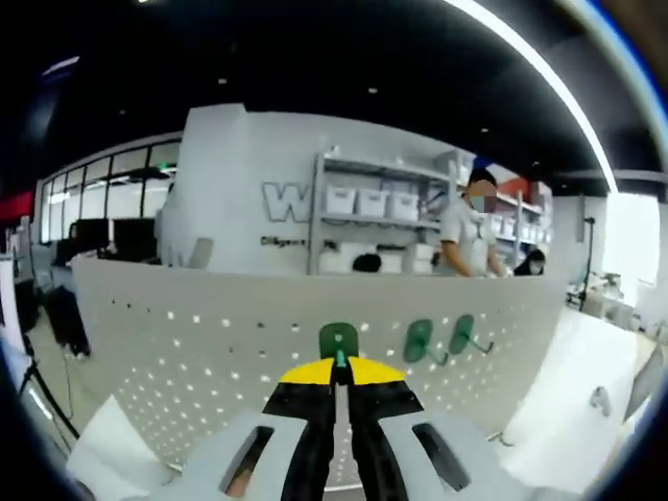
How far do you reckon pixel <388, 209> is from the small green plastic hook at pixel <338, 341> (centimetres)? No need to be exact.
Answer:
213
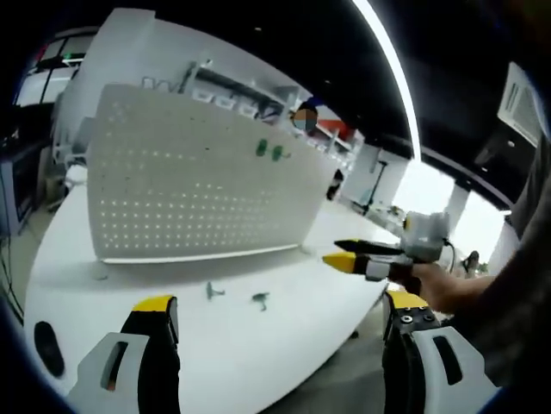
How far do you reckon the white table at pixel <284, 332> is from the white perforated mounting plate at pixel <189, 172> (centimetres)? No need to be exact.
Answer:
39
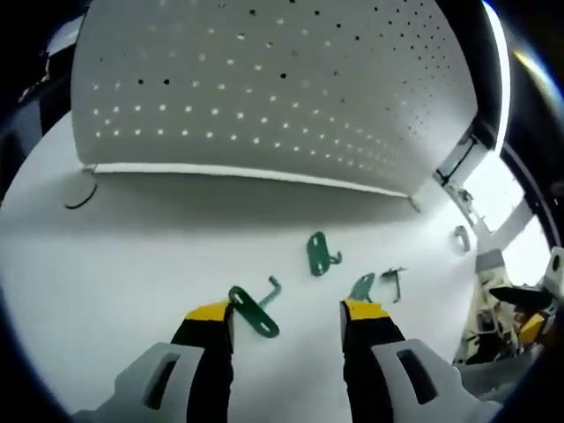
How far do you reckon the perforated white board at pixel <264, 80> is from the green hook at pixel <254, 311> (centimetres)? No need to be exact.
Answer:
19
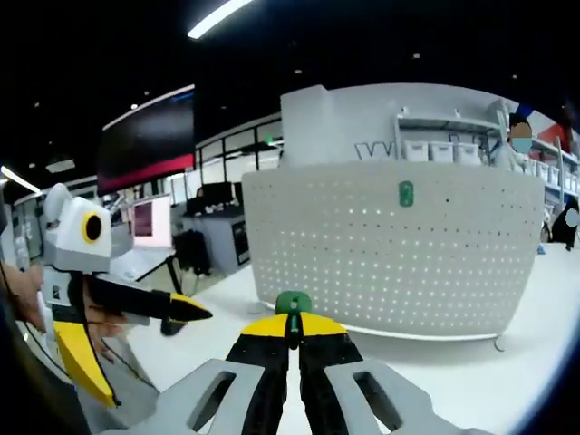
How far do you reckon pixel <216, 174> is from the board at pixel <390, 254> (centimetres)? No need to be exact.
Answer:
508
